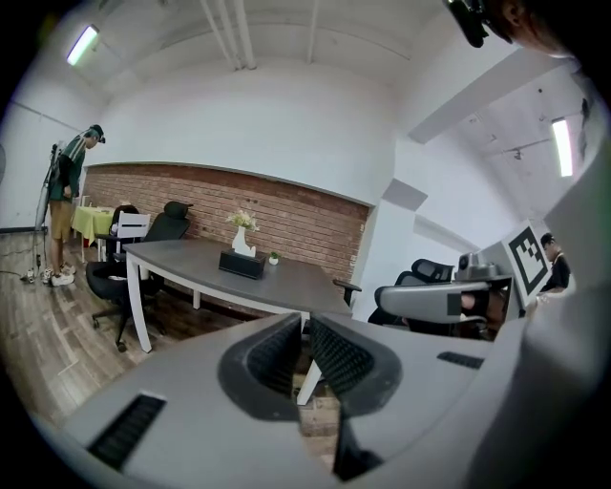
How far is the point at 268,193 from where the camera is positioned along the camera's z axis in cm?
124.8

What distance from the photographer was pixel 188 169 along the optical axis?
1.15 metres

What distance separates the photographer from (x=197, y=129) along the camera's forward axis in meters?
1.00

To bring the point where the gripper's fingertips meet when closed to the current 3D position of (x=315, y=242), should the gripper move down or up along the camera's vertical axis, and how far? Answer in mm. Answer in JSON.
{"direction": "up", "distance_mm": 77}

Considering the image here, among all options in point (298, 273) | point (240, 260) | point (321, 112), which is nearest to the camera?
point (240, 260)

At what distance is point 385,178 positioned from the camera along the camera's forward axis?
108.5 centimetres

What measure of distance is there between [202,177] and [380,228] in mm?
1746

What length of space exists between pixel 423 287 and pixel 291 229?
1220 millimetres

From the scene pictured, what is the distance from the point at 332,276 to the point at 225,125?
1.79 metres

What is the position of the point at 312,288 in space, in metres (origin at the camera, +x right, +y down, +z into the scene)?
(0.030, 0.227, 0.721)

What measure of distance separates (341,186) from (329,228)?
0.39 m

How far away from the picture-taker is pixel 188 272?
500 mm

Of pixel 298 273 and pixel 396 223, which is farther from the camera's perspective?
pixel 396 223

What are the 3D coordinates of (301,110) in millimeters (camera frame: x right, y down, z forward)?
(-53, -1277, 1075)

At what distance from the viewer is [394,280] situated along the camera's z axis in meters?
1.18

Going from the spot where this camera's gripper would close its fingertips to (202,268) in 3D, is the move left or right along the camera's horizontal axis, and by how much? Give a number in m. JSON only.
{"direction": "left", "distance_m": 0.493}

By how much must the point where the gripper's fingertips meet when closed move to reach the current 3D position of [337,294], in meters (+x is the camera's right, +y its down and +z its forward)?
(0.151, 0.205, 0.605)

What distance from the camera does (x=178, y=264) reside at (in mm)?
535

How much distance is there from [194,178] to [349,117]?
1659 mm

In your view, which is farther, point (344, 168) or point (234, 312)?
point (234, 312)

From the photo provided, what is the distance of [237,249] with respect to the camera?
69.6cm

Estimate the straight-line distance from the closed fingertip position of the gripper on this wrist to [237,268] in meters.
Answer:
0.64

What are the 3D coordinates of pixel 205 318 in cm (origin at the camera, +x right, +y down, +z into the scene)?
(-97.1, 71.1, 113.3)

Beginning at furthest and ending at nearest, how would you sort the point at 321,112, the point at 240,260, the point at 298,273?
the point at 321,112 → the point at 298,273 → the point at 240,260

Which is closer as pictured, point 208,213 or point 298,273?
point 298,273

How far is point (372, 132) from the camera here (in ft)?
3.72

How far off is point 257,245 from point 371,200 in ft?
3.63
